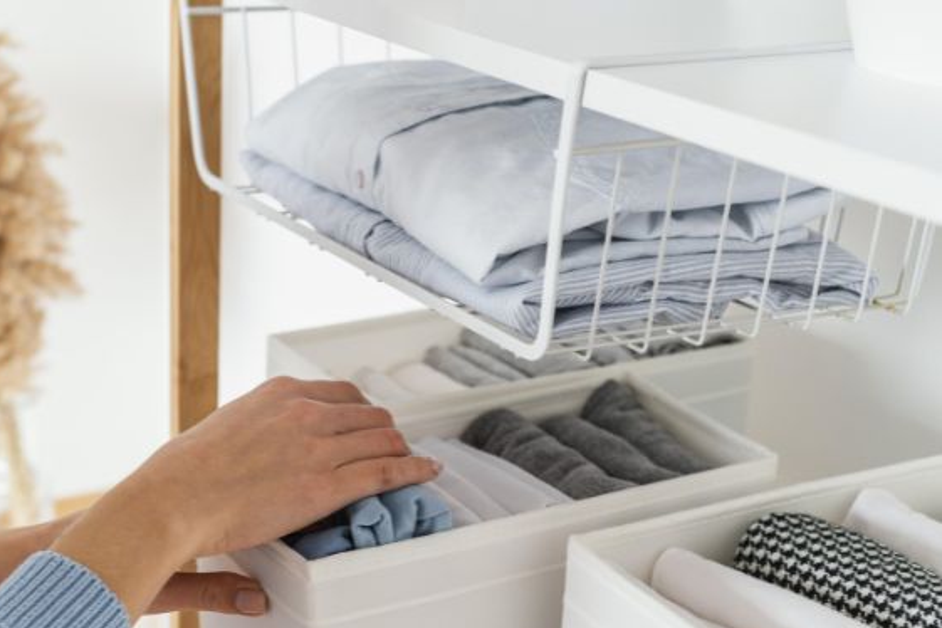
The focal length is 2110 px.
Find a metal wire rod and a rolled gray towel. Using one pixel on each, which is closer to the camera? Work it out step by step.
Metal wire rod: at (662, 245), depth ≈ 115.7 cm
Rolled gray towel: at (539, 454), depth ≈ 136.6 cm
Compare the depths: 115.7 < 136.6
Closer to the camera: metal wire rod
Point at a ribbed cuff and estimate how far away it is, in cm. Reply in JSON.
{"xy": [62, 620], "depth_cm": 111.5}
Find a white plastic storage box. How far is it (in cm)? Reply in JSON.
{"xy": [425, 328], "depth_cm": 158.9}
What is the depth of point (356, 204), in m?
1.310
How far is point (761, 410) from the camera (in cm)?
160.0
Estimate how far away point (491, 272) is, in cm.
116.3
